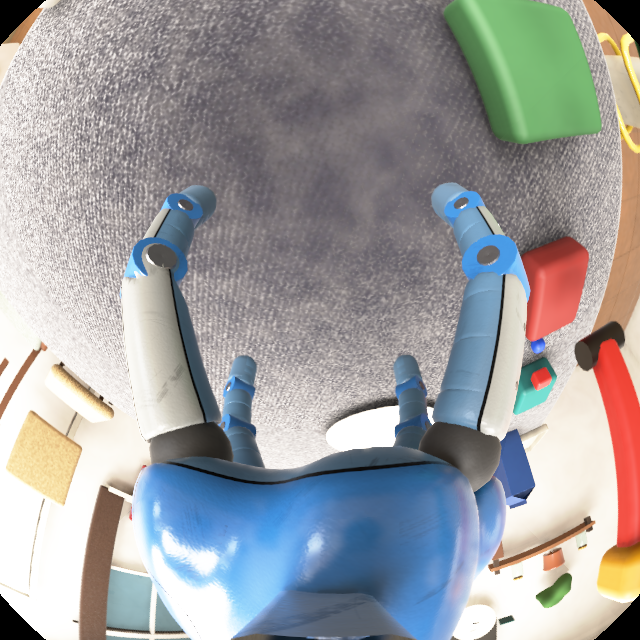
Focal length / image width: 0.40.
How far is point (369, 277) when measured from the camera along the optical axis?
0.879 feet

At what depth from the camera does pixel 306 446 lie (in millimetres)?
588

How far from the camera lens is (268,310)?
300 millimetres

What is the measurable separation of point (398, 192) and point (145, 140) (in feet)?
0.825

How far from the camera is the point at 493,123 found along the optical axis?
0.137m

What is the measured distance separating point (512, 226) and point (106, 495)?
237.9 cm

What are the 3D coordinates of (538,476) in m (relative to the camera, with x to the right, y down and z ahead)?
(1.866, 1.337, 1.292)

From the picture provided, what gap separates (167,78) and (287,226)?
7.77 inches

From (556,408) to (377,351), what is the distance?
8.581ft

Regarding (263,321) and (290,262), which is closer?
(290,262)

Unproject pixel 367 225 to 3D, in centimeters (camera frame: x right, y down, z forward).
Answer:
(4.6, -9.1, 22.9)

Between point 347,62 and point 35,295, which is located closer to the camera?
point 347,62

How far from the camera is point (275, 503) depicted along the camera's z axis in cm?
2.9

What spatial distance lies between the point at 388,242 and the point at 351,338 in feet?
0.453

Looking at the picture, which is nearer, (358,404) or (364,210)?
(364,210)

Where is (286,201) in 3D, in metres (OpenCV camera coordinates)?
(-0.031, -0.109, 0.215)

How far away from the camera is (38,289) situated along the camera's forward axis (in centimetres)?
26.6

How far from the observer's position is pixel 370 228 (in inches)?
9.10

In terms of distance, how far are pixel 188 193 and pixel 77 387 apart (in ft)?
4.770

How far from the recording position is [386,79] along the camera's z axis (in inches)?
5.37

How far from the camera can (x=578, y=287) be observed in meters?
0.201

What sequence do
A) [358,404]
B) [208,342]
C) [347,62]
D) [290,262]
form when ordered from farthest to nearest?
[358,404], [208,342], [290,262], [347,62]

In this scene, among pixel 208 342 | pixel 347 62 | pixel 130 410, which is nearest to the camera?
pixel 347 62
